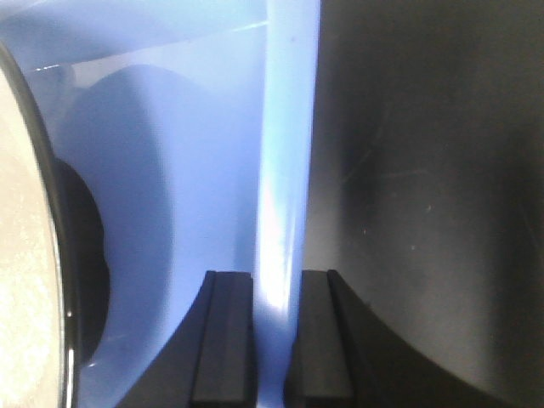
[INFO] camera-nearest of the disk at pixel (21, 255) and point (45, 159): point (45, 159)
[INFO] camera-to-lip at pixel (285, 127) distance: 9 cm
[INFO] farther of point (33, 232) and point (66, 79): point (66, 79)
[INFO] point (270, 216) depth estimate: 9 cm
[INFO] camera-to-point (280, 182) distance: 9 cm
[INFO] sensor-to-point (253, 295) distance: 9 cm
